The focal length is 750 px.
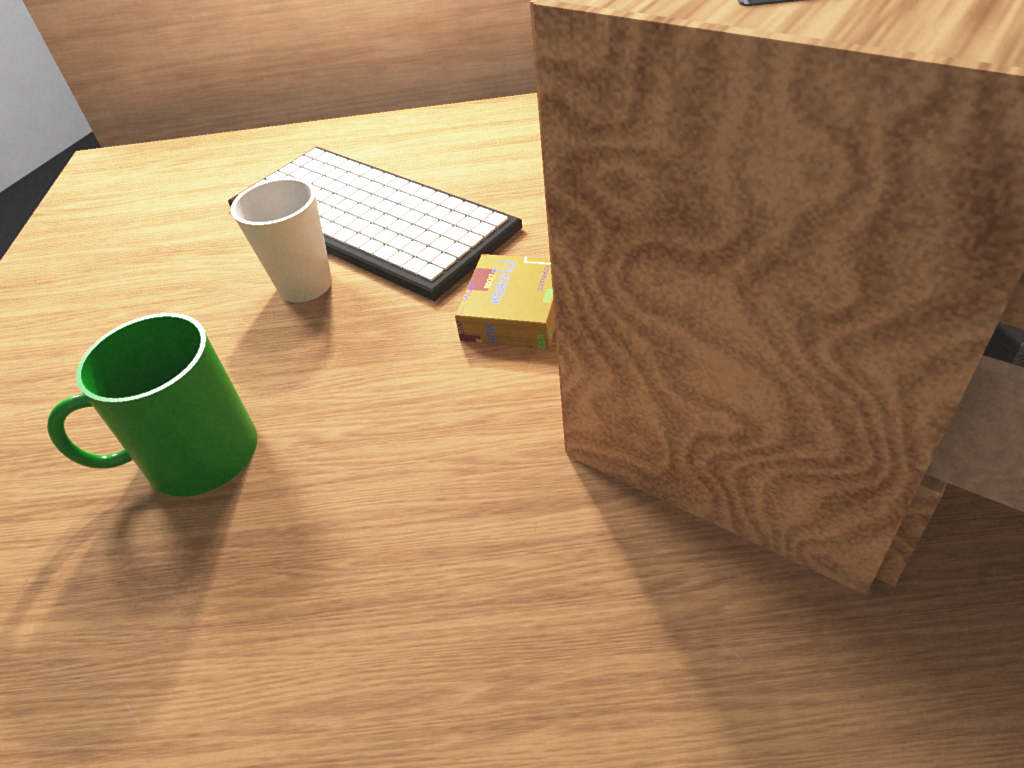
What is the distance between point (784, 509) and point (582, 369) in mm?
143

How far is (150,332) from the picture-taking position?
537 millimetres

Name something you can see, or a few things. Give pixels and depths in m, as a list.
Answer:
- mug (168, 421): 0.492 m
- cup (286, 238): 0.633 m

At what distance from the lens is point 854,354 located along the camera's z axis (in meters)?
0.337

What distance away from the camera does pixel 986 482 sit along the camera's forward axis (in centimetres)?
35.3

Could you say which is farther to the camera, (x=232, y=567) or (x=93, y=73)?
(x=93, y=73)

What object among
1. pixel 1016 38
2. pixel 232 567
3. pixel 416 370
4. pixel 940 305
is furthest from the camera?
pixel 416 370

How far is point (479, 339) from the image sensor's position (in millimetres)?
624

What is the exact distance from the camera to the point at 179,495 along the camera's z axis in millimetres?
544

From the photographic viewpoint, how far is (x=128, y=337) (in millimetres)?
531

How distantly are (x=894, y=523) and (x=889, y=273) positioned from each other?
0.506 feet

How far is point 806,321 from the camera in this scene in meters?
0.340

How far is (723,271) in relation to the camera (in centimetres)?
34.9

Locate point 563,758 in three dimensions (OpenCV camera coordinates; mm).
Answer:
(27, 198, 396)

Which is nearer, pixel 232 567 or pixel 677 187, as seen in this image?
pixel 677 187

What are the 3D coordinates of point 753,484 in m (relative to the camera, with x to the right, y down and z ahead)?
(0.140, 0.058, 0.436)

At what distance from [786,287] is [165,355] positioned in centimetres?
43.8

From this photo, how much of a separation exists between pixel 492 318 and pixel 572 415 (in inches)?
5.51
